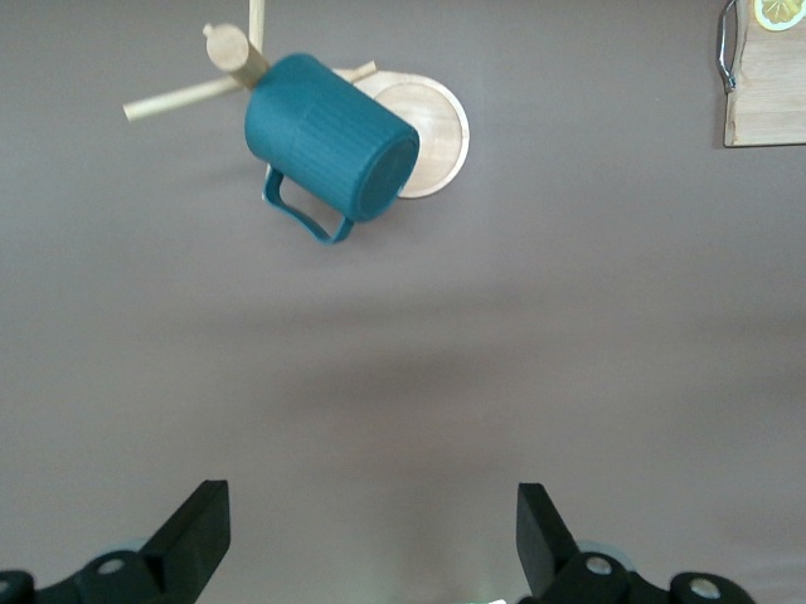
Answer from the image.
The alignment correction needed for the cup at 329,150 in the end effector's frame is 3.9 centimetres left and 14.8 centimetres up.
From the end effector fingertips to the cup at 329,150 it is 21.9 centimetres.
